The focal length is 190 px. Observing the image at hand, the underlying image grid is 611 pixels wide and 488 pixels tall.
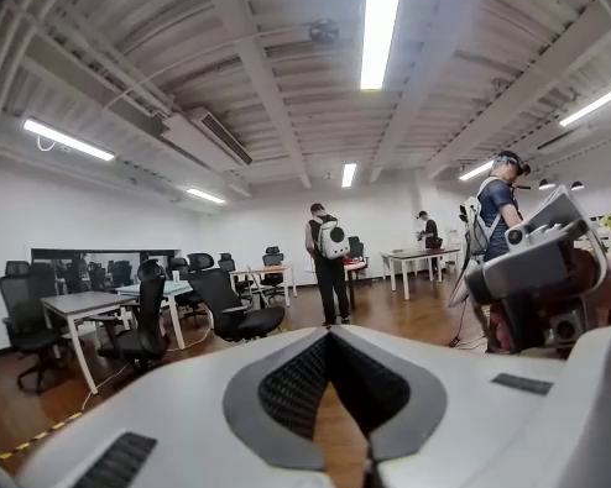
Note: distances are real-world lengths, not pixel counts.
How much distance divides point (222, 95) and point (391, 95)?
7.064ft

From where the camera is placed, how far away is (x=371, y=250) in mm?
4471

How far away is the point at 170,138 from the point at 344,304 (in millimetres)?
3144

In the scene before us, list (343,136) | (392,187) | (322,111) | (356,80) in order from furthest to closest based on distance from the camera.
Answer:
1. (392,187)
2. (343,136)
3. (322,111)
4. (356,80)

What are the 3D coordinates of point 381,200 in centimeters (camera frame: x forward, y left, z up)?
(449.0, -196.4, 112.2)

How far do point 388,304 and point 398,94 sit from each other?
10.439 feet

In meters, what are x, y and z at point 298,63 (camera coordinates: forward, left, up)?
(1.435, 0.124, 1.850)

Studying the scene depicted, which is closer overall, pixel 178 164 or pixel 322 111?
pixel 322 111

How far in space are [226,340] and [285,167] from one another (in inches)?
143.37

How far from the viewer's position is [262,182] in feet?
15.793

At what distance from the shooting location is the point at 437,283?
338.0 centimetres

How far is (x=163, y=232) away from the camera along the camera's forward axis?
12.651ft

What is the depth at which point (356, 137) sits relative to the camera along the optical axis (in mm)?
2971

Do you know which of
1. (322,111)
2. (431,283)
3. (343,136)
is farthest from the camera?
(431,283)

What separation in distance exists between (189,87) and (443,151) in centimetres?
473.7

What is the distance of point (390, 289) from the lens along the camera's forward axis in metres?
3.640

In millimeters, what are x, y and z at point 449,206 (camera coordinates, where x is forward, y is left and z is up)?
(4026, -3797, 952)

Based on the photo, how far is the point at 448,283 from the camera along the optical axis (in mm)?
3226

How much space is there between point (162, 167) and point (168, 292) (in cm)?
253.3

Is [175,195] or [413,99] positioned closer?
[413,99]

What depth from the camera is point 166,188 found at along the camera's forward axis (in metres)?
3.485

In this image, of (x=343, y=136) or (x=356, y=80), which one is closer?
(x=356, y=80)

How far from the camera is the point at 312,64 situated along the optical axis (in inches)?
57.45
